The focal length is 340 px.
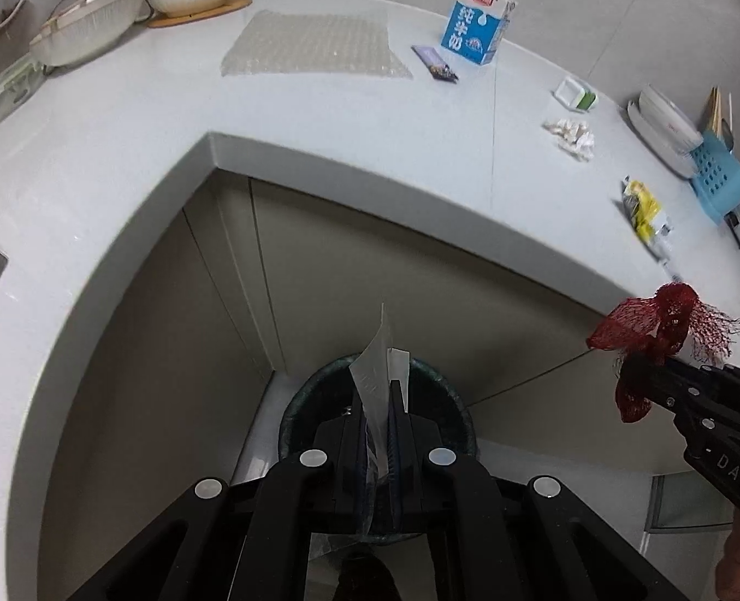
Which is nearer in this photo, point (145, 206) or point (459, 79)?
point (145, 206)

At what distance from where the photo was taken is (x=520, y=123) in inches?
11.04

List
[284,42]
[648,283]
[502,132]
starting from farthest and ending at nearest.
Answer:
[284,42] > [502,132] > [648,283]

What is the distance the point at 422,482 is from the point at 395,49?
1.373 ft

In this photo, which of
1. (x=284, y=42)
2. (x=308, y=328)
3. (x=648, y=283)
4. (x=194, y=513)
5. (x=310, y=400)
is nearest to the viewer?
(x=194, y=513)

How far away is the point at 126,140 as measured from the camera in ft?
0.623

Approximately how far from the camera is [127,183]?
0.565 feet

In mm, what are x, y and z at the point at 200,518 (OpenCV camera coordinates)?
(-35, 45, 52)

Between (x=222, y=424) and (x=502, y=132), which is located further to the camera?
(x=222, y=424)

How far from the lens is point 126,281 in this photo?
0.176 m

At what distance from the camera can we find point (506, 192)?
22.0 centimetres

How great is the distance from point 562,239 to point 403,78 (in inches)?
8.34

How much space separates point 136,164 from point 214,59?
0.577 ft

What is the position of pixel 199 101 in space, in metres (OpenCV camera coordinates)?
(-0.141, -0.167, 0.219)

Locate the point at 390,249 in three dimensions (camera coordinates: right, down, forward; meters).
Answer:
(0.018, -0.045, 0.294)

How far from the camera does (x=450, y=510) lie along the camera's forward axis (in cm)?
6.2

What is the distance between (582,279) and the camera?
21.6 cm

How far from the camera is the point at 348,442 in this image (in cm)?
8.5

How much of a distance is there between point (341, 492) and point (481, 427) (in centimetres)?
77.5

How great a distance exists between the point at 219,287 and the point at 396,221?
251mm

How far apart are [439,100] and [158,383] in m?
0.385

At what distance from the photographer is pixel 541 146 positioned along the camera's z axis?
26.7 centimetres
